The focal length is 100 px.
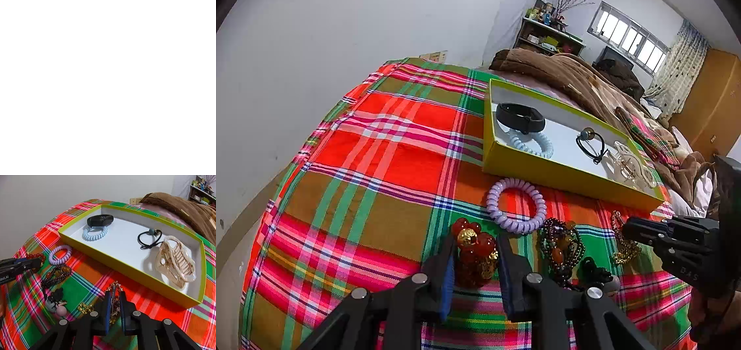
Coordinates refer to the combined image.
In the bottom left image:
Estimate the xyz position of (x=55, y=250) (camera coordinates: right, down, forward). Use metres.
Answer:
(-0.112, -0.026, 0.192)

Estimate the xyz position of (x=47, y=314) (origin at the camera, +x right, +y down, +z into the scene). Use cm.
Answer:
(-9.6, 7.9, 11.7)

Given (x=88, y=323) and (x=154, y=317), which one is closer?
(x=88, y=323)

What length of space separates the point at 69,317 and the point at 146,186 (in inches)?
52.31

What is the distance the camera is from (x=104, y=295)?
0.130 meters

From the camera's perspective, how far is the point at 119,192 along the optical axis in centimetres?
82.7

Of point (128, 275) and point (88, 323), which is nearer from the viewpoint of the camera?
point (88, 323)

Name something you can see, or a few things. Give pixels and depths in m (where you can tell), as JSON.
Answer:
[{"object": "black band", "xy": [100, 220]}, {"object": "black hair tie", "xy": [149, 238]}, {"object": "light blue coil tie", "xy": [94, 233]}, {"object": "yellow-green box", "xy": [131, 272], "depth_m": 0.124}, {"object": "gold chain", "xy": [84, 307]}, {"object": "brown blanket", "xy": [196, 209]}]

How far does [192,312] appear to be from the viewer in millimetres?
93

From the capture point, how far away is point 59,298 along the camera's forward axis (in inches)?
4.95

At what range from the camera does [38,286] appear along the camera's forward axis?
0.492 feet

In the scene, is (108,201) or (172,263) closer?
(172,263)

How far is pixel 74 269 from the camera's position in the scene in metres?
0.163

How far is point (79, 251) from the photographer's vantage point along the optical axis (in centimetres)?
18.5

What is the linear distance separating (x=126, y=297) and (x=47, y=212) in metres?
0.896

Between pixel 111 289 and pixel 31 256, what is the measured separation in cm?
17.9

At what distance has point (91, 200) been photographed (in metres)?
0.374

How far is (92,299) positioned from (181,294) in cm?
11.4
